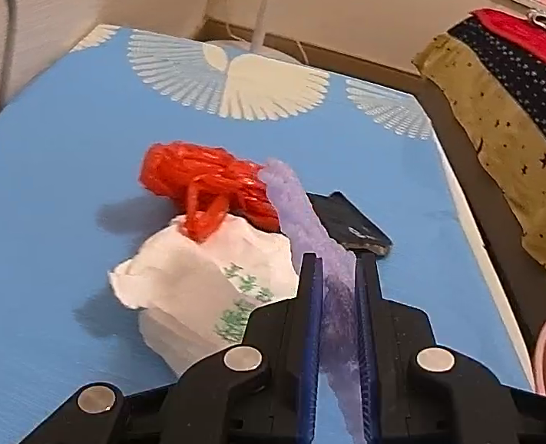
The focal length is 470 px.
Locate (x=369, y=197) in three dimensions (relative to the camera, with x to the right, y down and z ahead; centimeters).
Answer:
(8.9, -2.2, 42.9)

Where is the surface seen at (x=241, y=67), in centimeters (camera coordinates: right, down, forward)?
(-4.3, -19.6, 58.4)

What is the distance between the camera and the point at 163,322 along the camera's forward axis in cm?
24.2

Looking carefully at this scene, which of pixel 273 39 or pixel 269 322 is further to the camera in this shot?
pixel 273 39

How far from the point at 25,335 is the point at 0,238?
0.264ft

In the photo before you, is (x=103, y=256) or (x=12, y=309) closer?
(x=12, y=309)

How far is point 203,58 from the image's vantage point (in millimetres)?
577

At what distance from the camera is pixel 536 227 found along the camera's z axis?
0.619 m

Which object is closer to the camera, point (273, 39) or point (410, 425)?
point (410, 425)

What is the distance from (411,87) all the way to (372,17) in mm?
296

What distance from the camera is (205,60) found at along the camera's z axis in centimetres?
57.4

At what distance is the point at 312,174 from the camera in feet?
1.452

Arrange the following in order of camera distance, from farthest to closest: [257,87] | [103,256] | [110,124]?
[257,87] → [110,124] → [103,256]

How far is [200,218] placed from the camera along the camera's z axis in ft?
0.965

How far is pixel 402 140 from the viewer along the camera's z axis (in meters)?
0.517

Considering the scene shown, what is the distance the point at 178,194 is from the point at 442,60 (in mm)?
1043

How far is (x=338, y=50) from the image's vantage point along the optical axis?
159.2 cm

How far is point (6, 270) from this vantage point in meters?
0.267

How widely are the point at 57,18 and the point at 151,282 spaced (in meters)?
0.378

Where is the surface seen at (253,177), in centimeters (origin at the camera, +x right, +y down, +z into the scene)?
(-1.4, -3.2, 34.2)

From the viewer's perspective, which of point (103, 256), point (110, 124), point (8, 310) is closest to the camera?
point (8, 310)

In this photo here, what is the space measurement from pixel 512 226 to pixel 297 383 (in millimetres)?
752

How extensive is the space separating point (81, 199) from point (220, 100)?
0.235 m
